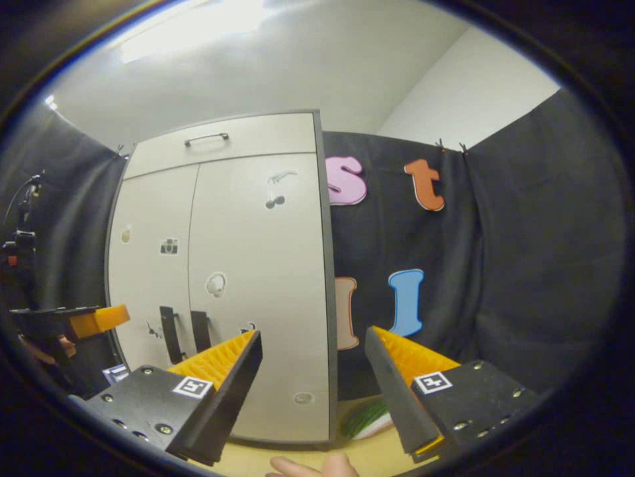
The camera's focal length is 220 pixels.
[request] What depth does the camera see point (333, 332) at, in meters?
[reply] Looks like 0.326 m.
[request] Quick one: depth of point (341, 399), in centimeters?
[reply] Point (341, 399) sits about 60.8 cm away.
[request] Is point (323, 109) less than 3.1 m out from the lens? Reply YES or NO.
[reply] YES
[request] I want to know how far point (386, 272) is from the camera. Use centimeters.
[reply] Close to 69.6 cm.
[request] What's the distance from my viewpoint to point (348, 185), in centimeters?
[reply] The depth is 73.8 cm.
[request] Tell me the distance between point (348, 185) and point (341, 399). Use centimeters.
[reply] ~95.5 cm
